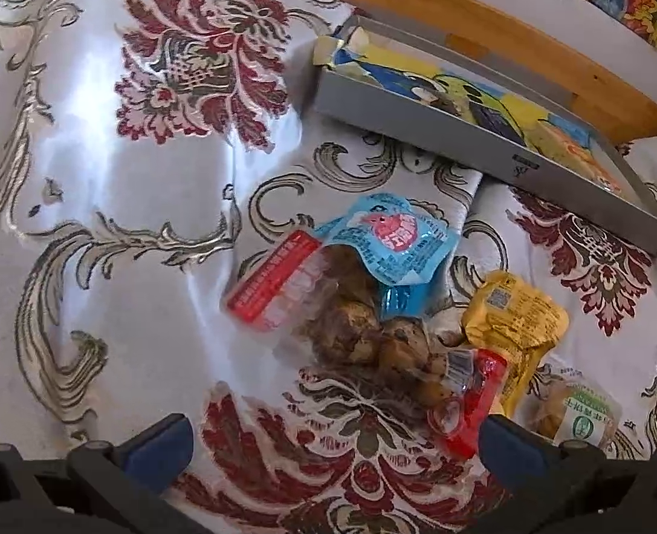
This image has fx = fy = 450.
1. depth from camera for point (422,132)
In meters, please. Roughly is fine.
0.32
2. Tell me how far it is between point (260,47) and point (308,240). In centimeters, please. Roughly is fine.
18
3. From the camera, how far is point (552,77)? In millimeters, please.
490
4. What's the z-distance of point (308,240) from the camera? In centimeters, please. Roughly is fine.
24
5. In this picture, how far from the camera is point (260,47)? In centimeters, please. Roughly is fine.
31
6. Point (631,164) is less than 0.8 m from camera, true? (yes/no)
Yes.
